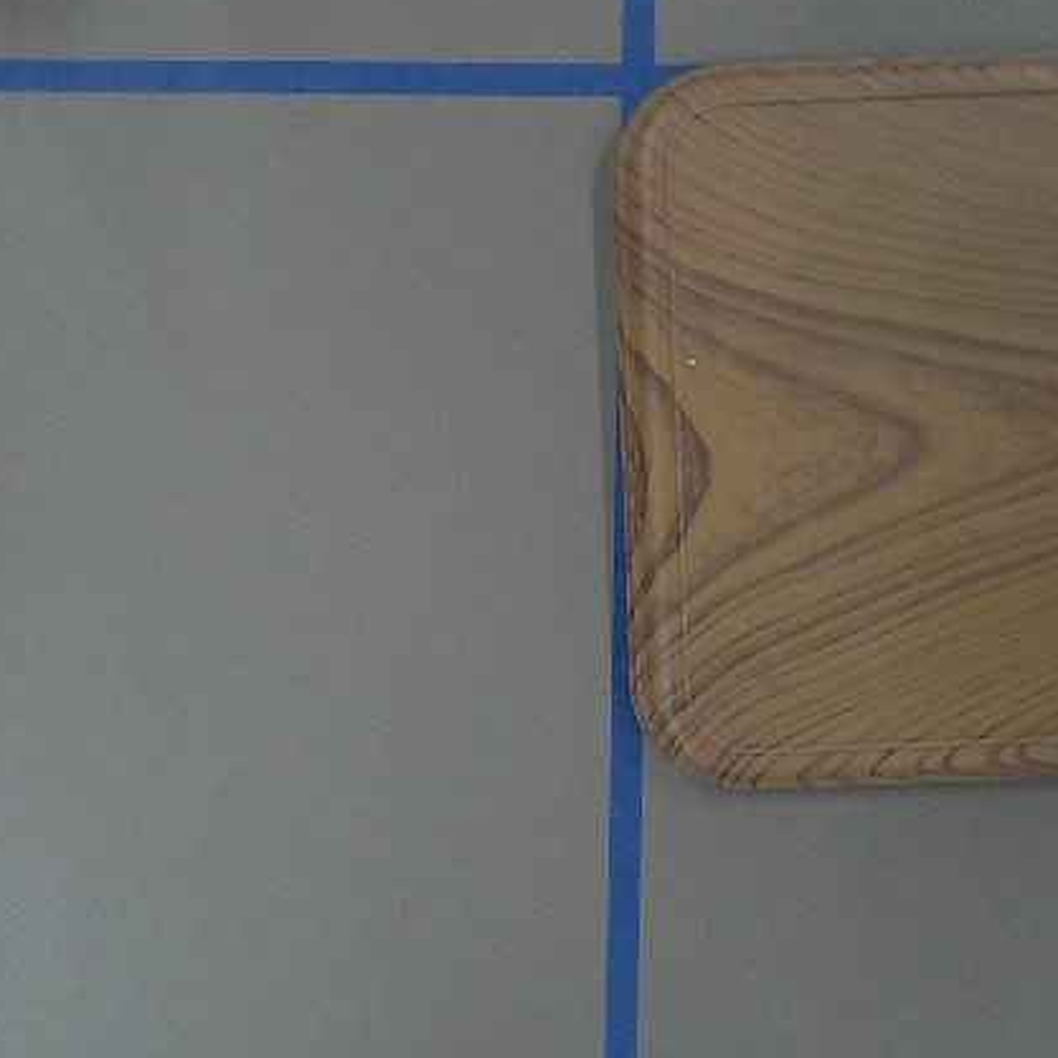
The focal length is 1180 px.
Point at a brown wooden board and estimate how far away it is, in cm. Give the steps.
Location: (912, 277)
Edge pixels: (909, 61), (921, 776)
Size in the image = √((921 − 909)² + (776 − 61)²) = 715 px
True size ≈ 21.2 cm
Distance = focal length × true size ÷ size in the image = 1180 × 21.2 ÷ 715 = 35.0 cm
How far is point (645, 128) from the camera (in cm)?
35.0
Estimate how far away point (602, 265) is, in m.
0.36
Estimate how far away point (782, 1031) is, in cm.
36.5
